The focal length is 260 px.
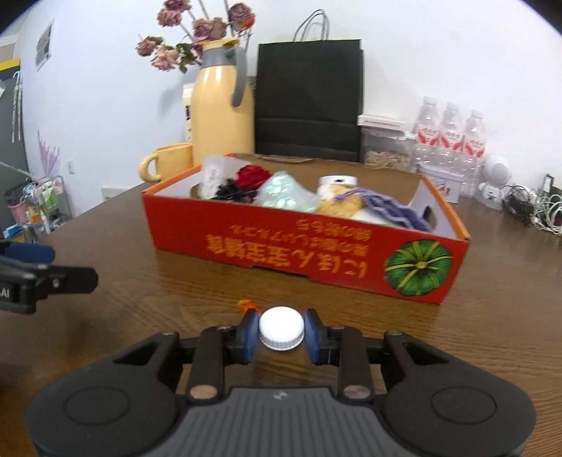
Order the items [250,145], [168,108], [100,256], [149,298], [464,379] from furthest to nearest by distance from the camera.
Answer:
1. [168,108]
2. [250,145]
3. [100,256]
4. [149,298]
5. [464,379]

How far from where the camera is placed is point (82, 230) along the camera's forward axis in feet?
1.141

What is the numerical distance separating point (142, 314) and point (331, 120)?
1.713 ft

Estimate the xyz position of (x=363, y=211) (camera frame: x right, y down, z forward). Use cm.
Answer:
(7.7, -4.0, 23.8)

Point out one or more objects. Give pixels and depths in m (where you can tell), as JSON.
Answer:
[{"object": "white screw cap", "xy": [281, 332], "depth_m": 0.122}, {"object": "pale shiny pouch", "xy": [285, 195], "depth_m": 0.221}, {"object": "small orange dried flower", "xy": [248, 305]}, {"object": "purple knitted bag", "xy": [393, 207], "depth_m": 0.222}, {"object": "red cardboard box", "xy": [302, 257], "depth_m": 0.231}]

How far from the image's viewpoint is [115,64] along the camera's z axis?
72.2 cm

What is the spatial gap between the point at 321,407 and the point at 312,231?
171mm

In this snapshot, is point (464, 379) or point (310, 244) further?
point (310, 244)

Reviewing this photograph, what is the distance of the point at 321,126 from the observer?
53.2cm

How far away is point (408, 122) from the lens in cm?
54.2

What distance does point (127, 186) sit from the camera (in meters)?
1.026

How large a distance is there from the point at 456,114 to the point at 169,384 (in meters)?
0.714

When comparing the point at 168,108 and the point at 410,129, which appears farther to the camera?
the point at 168,108

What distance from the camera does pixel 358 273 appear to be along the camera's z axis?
0.729ft

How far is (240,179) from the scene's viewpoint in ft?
1.065

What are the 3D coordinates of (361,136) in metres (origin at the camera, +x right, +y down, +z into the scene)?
(0.177, -0.259, 0.517)

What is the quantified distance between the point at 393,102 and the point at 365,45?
0.169 meters

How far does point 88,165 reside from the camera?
107.1cm
